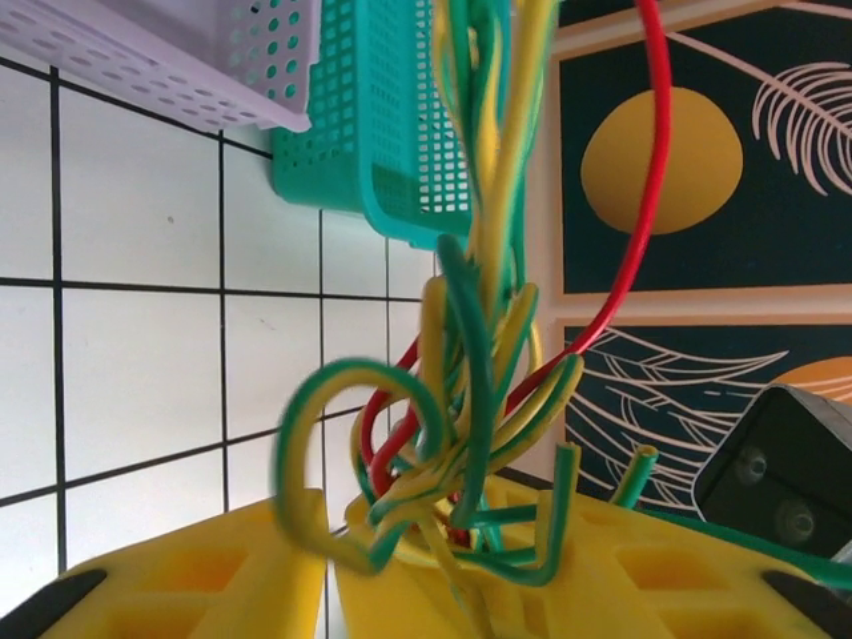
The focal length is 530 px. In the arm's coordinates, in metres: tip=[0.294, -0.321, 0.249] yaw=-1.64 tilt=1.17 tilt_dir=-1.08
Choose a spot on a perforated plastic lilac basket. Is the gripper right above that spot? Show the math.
Perforated plastic lilac basket: pixel (208, 69)
Spot straight below the gripper: left of the picture
Error right in the picture: about 0.075 m
Error up in the picture: about 0.156 m
Picture right, in the arm's axes = (cos(yaw), sin(yaw)) = (cos(-1.64), sin(-1.64)) = (-0.069, -0.998)
Picture up, in the arm's axes = (-sin(yaw), cos(yaw)) = (0.998, -0.069)
Move = error right * picture right + error up * picture up = 0.075 * (-0.069, -0.998) + 0.156 * (0.998, -0.069) = (0.151, -0.086) m
Goal = tip + move = (0.294, -0.321) + (0.151, -0.086) = (0.445, -0.407) m
Distance to move = sqrt(0.151^2 + (-0.086)^2) = 0.174 m
Lined up (within 0.02 m)? 0.174 >= 0.02, so no
